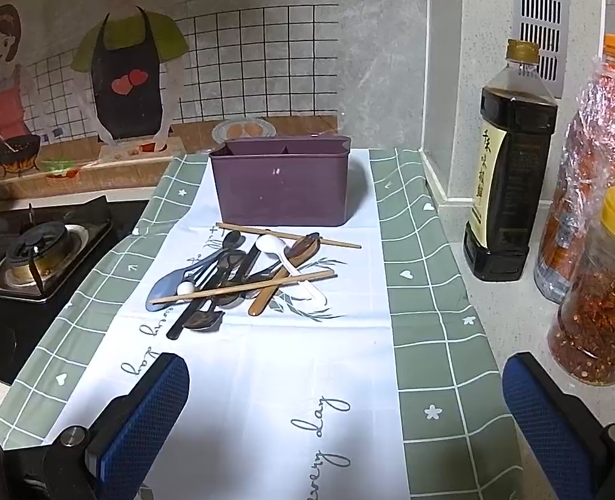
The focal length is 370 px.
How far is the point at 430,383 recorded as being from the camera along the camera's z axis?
28.1 centimetres

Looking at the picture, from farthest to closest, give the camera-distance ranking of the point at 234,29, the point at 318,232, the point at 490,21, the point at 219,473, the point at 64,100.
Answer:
the point at 64,100 → the point at 234,29 → the point at 318,232 → the point at 490,21 → the point at 219,473

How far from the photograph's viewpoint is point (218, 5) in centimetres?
50.8

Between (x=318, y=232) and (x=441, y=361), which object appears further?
(x=318, y=232)

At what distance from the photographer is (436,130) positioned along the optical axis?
0.506 m

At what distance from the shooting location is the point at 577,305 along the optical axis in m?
0.255

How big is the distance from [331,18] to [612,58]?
421 mm

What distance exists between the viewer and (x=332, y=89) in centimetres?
57.3

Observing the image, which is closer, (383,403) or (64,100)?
(383,403)

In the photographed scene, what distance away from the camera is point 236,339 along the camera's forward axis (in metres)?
0.344

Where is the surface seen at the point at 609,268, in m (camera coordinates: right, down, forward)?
(0.232, 0.015, 0.218)

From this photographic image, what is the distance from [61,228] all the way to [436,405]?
557 mm

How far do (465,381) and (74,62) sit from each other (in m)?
0.826

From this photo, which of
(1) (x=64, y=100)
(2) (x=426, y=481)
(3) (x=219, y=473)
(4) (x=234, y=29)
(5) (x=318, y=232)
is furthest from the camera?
(1) (x=64, y=100)

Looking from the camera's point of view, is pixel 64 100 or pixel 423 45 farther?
pixel 64 100

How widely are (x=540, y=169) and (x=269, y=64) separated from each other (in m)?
0.449

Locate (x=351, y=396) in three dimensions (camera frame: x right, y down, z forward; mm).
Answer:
(33, 118, 282)

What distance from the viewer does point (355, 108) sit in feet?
1.923

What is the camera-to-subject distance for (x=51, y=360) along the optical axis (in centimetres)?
31.1

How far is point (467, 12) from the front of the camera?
0.321 m

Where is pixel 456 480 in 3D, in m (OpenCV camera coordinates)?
(0.097, 0.158, 0.202)

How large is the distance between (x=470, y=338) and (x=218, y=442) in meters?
0.233

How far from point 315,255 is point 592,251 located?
0.312 metres
